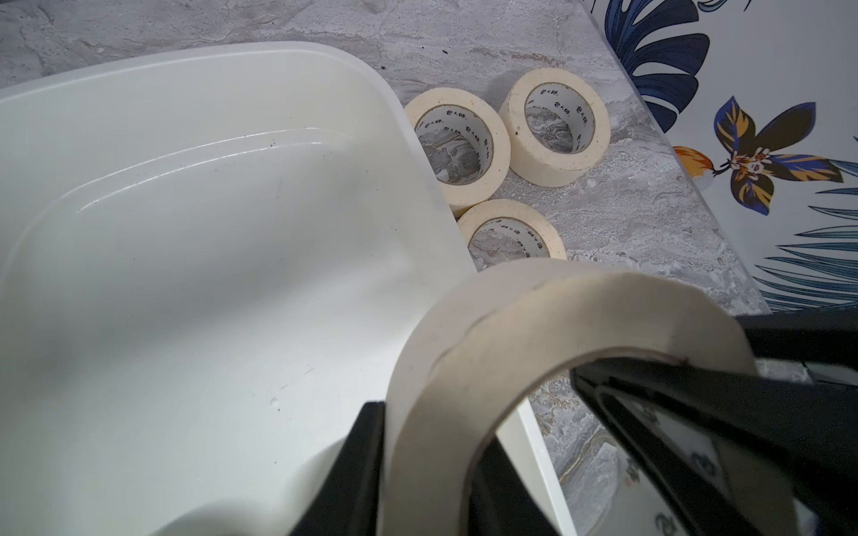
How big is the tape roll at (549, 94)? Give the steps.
Real span ≈ 12.1 cm
Opposite edges: (544, 67), (568, 183)
Span in the image = √((568 − 544)² + (183 − 67)²) = 118 px
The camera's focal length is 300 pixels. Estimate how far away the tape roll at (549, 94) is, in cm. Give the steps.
Distance = focal length × real span ÷ span in the image = 300 × 12.1 ÷ 118 = 30.8 cm
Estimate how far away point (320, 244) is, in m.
0.28
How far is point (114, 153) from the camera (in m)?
0.24
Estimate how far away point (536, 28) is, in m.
0.38
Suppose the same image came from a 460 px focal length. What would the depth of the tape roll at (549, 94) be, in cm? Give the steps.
Distance = focal length × real span ÷ span in the image = 460 × 12.1 ÷ 118 = 47.2 cm
